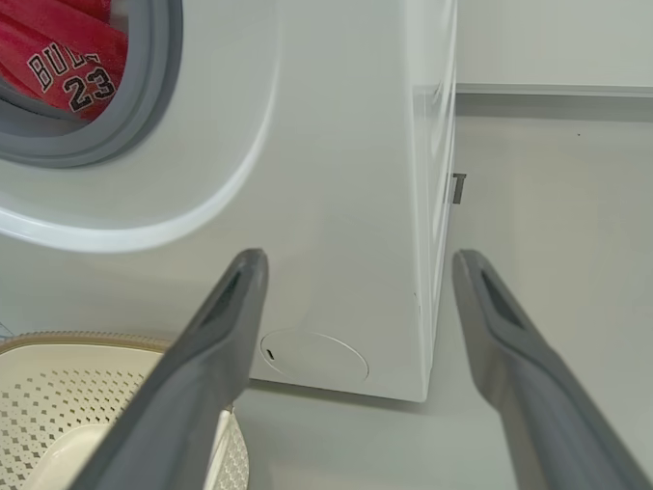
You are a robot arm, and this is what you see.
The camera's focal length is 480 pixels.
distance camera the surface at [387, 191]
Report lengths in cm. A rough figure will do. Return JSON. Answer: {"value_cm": 30}
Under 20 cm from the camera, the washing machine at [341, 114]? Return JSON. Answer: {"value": false}
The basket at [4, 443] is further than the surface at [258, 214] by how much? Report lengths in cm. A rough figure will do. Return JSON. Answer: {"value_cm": 13}
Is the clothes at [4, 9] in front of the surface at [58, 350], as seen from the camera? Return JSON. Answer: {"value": true}
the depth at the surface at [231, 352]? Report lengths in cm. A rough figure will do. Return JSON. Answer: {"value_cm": 9}
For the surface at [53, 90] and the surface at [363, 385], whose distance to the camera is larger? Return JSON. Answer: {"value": "surface at [363, 385]"}
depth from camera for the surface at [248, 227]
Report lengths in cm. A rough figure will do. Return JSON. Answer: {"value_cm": 35}
